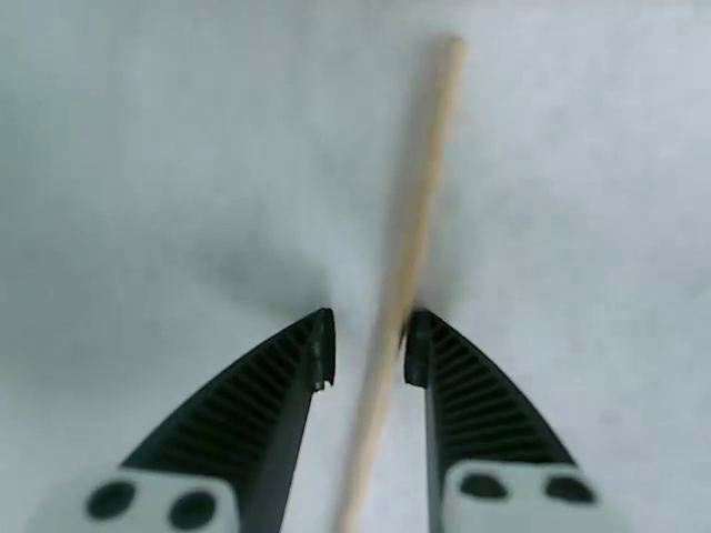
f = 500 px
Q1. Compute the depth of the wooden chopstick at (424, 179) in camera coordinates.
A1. The depth is 11.8 cm.

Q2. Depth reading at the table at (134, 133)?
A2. It's roughly 11.3 cm from the lens.

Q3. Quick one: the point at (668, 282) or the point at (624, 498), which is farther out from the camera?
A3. The point at (624, 498) sits farther back.

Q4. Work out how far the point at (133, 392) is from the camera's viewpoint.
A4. I'd say 13.5 cm.

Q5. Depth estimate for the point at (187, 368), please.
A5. Around 13.3 cm.

